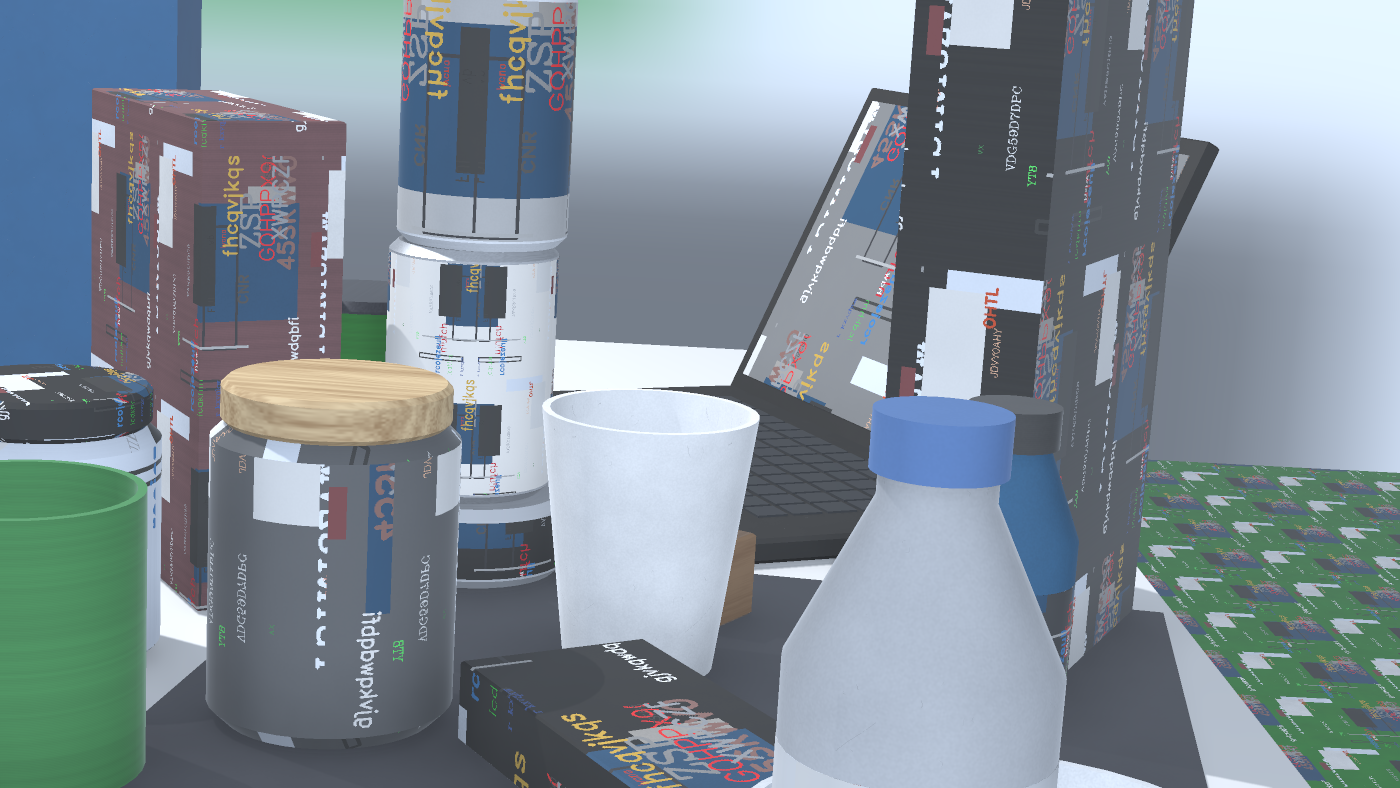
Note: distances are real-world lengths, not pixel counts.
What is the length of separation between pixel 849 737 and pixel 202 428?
1.591 feet

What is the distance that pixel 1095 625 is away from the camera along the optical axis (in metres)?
0.90

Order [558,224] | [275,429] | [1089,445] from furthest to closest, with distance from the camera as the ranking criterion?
[558,224] > [1089,445] > [275,429]

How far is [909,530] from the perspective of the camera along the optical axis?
0.45 meters

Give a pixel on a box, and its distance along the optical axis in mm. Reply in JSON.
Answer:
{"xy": [209, 268], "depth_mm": 855}

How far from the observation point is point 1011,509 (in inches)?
26.67

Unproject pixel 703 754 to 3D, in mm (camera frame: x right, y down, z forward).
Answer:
(1, 112, 676)

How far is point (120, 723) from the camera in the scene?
693 millimetres

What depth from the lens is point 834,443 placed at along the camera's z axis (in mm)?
1205

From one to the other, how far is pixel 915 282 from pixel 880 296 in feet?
1.52

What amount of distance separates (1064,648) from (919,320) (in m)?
0.15

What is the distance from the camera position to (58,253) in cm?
295.6

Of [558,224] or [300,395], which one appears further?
[558,224]

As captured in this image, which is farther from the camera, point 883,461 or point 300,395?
point 300,395

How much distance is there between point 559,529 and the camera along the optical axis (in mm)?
824

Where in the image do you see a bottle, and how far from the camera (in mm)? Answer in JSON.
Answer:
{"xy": [925, 625], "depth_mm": 440}

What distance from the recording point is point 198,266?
855mm

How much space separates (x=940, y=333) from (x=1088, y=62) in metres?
0.11

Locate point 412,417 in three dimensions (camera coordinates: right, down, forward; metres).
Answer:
(-0.096, 0.008, 0.728)
